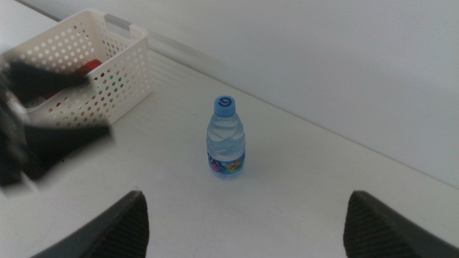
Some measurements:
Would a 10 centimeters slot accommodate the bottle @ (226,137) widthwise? yes
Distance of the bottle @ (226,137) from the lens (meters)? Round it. 0.50 meters
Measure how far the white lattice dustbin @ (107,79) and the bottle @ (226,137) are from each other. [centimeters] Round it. 25 centimeters
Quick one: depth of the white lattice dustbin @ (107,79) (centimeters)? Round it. 58 centimeters
